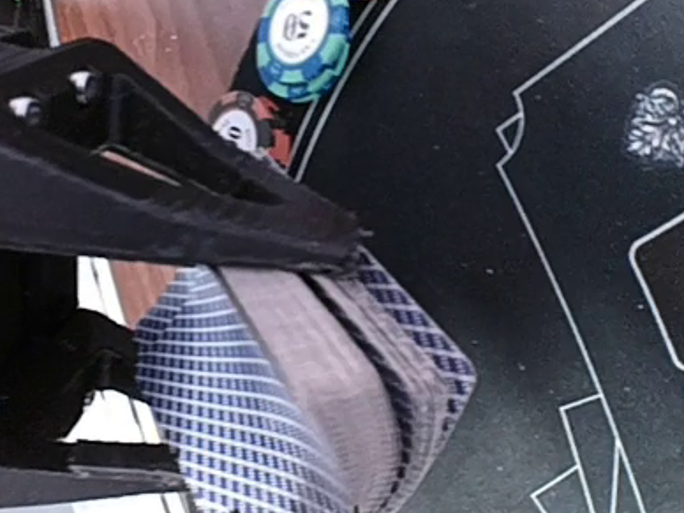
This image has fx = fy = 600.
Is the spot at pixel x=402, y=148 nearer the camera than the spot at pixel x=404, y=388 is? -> No.
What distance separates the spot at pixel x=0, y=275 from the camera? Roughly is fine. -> Roughly 0.12 metres.
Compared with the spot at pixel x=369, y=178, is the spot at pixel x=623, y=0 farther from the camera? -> No.
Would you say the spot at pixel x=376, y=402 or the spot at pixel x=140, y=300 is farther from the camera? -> The spot at pixel x=140, y=300.
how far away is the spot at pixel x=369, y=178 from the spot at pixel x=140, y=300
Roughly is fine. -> Roughly 0.15 metres.
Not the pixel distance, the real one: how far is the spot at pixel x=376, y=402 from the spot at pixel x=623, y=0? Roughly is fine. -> Roughly 0.12 metres.
